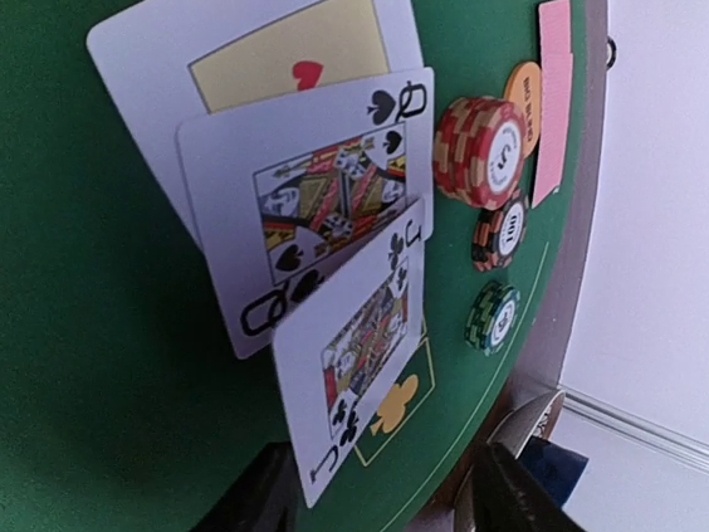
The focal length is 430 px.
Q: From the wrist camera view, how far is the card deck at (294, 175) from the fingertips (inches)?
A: 2.9
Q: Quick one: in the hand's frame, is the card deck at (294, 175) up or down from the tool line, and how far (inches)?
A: 2.4 up
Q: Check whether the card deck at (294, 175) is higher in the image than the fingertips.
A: yes
